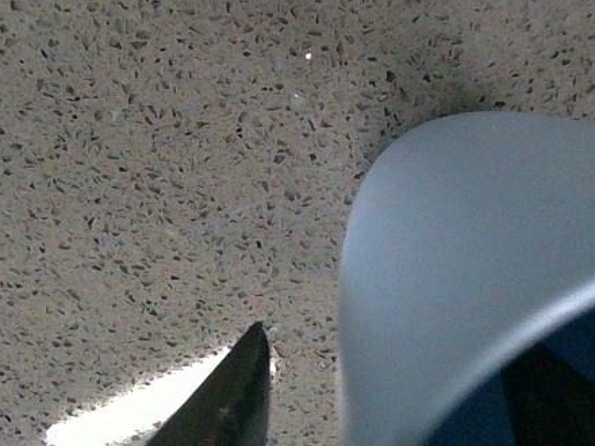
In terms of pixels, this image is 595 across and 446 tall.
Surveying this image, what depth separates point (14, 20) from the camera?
0.14 m

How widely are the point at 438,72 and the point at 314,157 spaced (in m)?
0.04

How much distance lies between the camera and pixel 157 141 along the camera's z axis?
0.479ft

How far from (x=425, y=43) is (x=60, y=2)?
0.09 m

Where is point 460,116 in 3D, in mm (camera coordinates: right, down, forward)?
(41, -27, 135)

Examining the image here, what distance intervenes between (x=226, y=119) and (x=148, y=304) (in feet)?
0.20

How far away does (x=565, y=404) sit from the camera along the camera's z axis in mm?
75

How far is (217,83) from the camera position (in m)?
0.14

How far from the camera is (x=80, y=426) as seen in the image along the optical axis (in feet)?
0.58

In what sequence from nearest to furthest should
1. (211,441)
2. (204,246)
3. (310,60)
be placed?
(211,441) → (310,60) → (204,246)

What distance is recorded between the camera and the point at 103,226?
155 mm

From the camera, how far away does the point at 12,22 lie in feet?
0.44

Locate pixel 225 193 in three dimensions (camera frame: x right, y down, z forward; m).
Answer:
(-0.020, -0.008, 0.151)

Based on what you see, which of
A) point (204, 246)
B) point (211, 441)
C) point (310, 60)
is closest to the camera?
point (211, 441)

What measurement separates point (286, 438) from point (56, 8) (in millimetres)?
143

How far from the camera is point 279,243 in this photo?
6.15 inches

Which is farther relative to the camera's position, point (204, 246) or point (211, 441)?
point (204, 246)

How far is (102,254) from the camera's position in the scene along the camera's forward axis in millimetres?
158

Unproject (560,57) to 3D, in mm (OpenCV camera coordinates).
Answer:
(68, -43, 135)

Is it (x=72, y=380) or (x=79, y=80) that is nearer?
(x=79, y=80)

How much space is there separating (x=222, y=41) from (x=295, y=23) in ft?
0.06

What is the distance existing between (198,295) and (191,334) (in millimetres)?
14

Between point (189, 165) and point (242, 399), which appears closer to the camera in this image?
point (242, 399)
